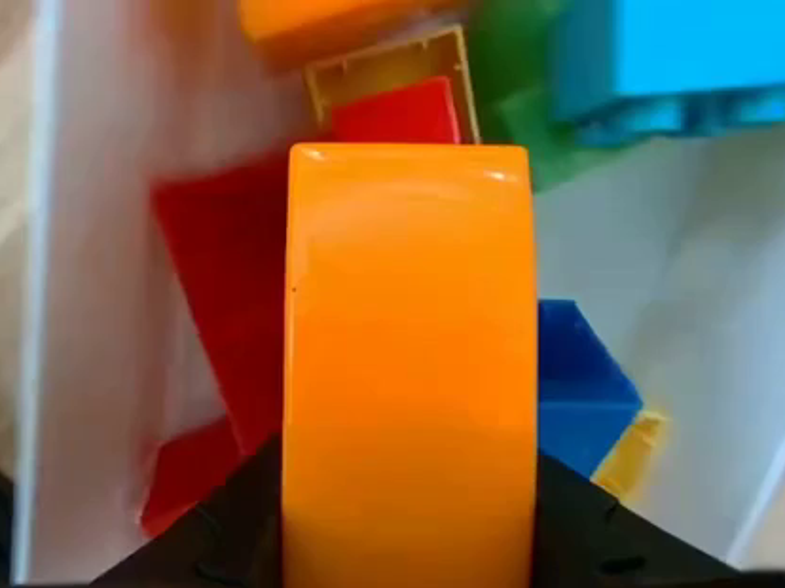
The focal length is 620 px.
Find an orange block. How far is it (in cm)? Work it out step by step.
Pixel: (408, 323)
Opposite edges: (283, 412), (535, 412)
Size in pixels = 535 - 283 = 252 px
True size ≈ 3.0 cm
Distance from the camera = focal length × true size / size in pixels = 620 × 3.0 / 252 = 7.4 cm
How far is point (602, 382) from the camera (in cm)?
11.2
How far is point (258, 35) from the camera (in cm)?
8.2
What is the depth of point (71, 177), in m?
0.083
